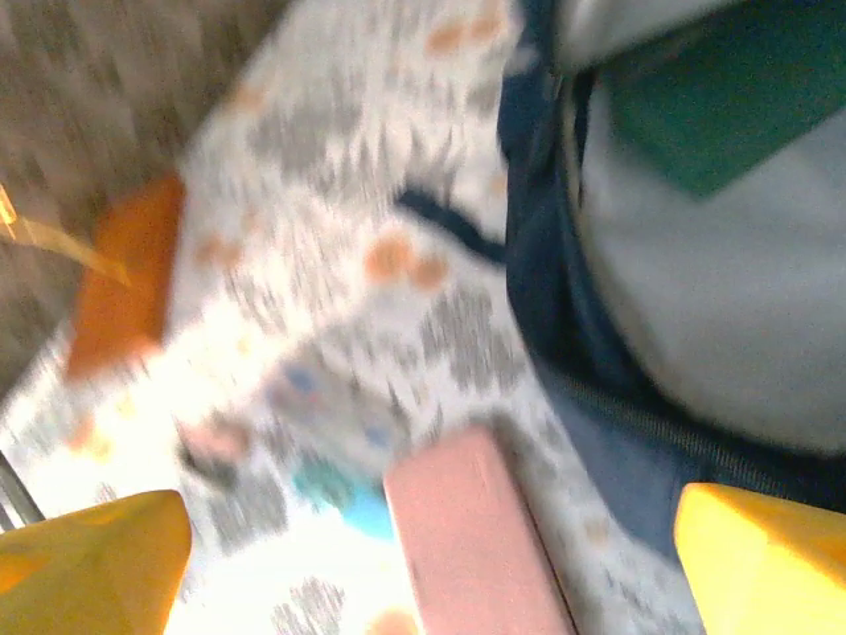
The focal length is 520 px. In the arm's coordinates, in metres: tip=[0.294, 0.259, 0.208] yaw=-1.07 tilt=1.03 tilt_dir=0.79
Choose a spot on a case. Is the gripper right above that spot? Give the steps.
Case: pixel (476, 541)
Going straight down, the gripper lands at: (604, 573)
Gap right in the image ≈ -0.054 m
Gap up in the image ≈ 0.015 m
Image right, in the arm's axes = (cos(yaw), sin(yaw)) = (cos(-1.07), sin(-1.07)) = (0.480, -0.877)
Image up, in the arm's axes = (-sin(yaw), cos(yaw)) = (0.877, 0.480)
Move = gap right × image right + gap up × image up = -0.054 × (0.480, -0.877) + 0.015 × (0.877, 0.480) = (-0.013, 0.055) m
Target = tip + move = (0.294, 0.259) + (-0.013, 0.055) = (0.281, 0.314) m
Distance to move = √((-0.013)² + 0.055²) = 0.057 m
Lined up (within 0.02 m)? 0.057 ≥ 0.02, so no
